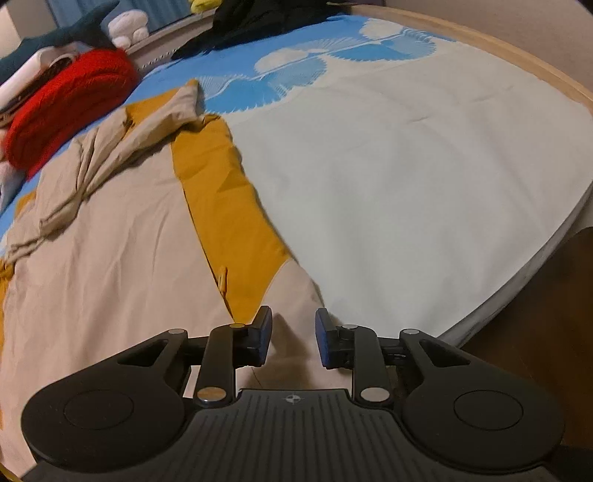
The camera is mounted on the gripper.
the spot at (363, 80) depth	38.7 centimeters
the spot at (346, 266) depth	20.8 centimeters
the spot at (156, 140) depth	38.0 centimeters
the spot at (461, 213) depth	20.9 centimeters
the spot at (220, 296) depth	20.6 centimeters
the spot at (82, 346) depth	20.5 centimeters
